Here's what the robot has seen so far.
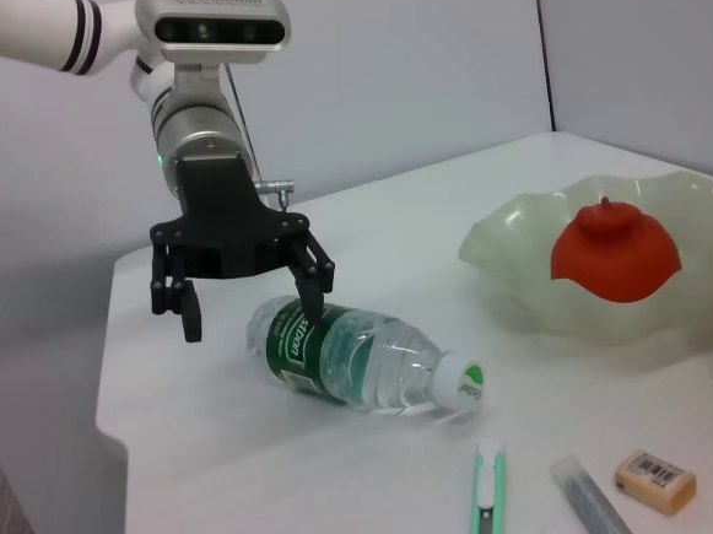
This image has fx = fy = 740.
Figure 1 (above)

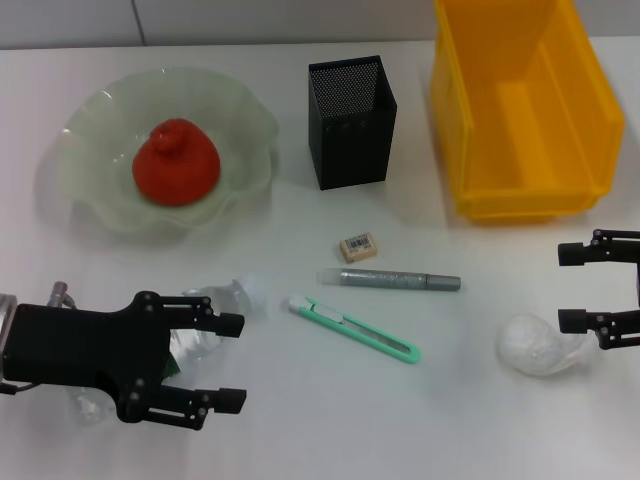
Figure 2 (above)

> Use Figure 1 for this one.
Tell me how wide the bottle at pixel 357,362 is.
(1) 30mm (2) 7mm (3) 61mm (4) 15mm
(3) 61mm
